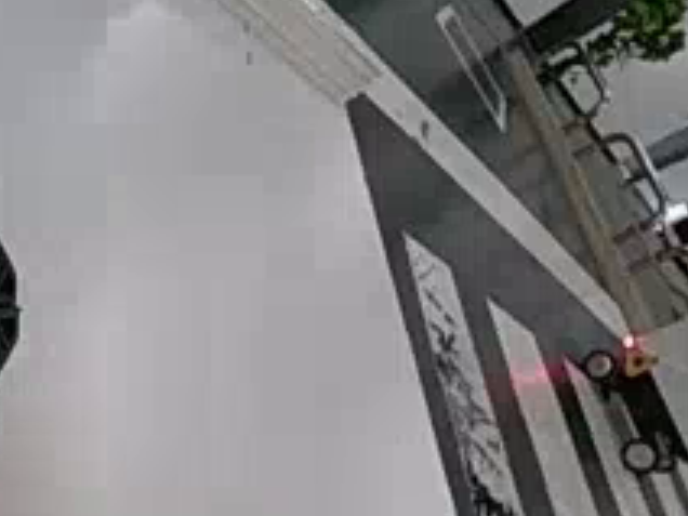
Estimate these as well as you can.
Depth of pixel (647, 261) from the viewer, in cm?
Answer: approximately 698.8 cm
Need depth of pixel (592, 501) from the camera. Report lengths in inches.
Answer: approximately 130.9 in
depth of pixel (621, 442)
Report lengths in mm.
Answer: approximately 4323 mm
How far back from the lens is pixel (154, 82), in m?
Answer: approximately 0.399 m
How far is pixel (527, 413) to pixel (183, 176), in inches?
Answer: approximately 118.1 in
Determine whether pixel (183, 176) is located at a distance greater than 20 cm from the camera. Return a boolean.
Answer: true
